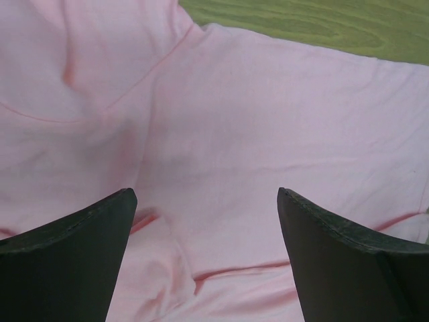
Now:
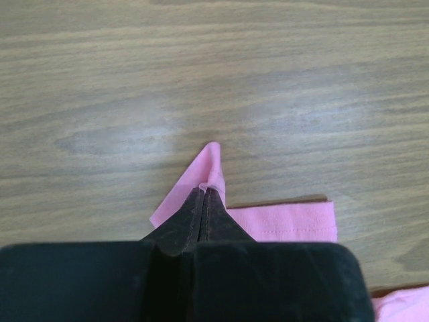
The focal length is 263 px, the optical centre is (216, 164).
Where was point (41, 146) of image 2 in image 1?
out of view
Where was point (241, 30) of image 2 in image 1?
out of view
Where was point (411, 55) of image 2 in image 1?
out of view
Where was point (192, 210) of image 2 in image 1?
on the gripper
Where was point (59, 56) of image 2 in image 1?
out of view
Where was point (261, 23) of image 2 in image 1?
out of view
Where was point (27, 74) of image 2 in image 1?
out of view
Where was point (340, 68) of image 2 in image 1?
out of view
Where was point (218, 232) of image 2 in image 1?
on the gripper
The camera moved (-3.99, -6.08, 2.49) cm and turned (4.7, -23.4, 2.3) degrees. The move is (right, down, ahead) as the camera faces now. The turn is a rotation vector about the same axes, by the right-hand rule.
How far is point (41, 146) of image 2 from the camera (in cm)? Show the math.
In image 1: out of view, so can't triangulate
Depth by eye ≈ 14.3 cm
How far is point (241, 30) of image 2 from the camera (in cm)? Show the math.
In image 1: out of view, so can't triangulate
Depth by eye ≈ 13.9 cm
